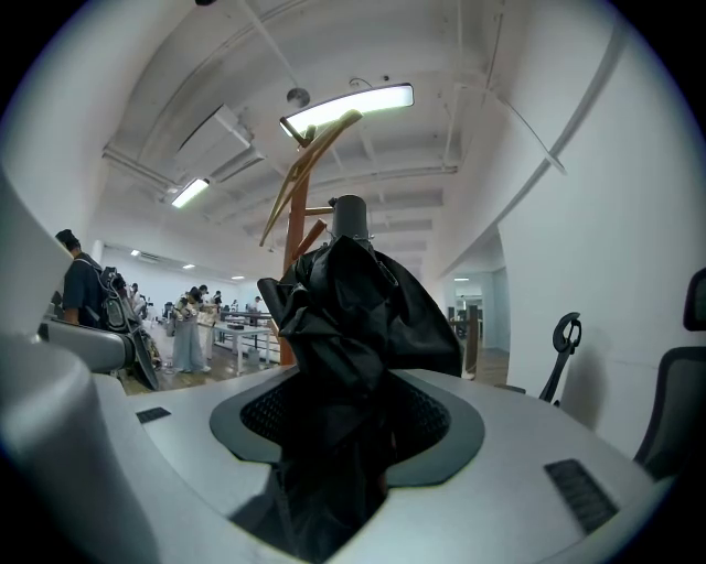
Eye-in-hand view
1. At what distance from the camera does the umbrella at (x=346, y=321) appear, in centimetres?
10 cm from the camera.
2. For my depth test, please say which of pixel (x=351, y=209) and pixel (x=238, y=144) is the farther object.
The farther one is pixel (x=238, y=144).
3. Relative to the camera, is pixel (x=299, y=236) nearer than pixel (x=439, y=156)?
Yep.
